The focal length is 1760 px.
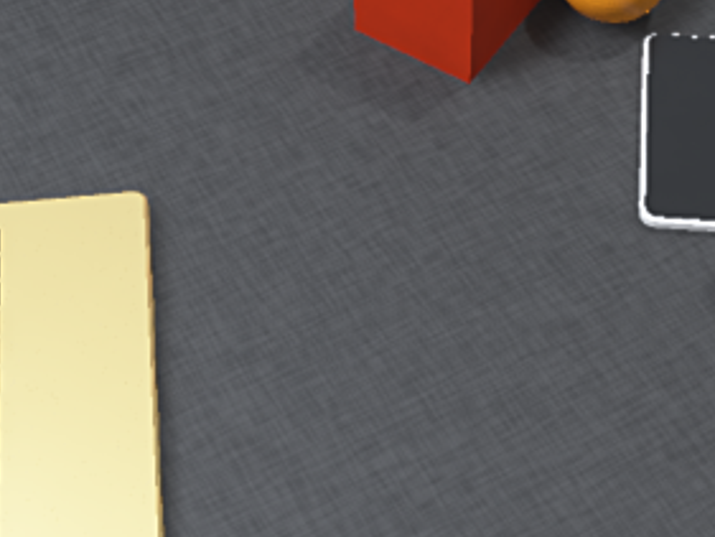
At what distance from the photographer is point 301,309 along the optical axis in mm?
996

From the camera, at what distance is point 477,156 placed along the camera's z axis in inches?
41.71

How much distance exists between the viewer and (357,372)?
3.179 feet

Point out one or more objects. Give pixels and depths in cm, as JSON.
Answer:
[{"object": "phone", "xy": [701, 133], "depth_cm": 105.5}]

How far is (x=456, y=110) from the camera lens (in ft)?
3.549

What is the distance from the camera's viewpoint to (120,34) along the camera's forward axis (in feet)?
3.696
